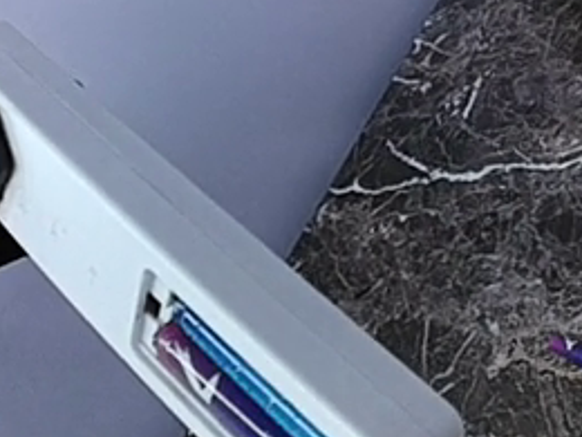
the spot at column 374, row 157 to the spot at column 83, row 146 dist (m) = 0.504
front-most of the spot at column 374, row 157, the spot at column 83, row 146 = spot at column 83, row 146
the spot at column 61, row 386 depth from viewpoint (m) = 0.651
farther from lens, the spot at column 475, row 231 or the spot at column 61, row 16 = spot at column 61, row 16
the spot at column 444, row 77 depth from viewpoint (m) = 0.620
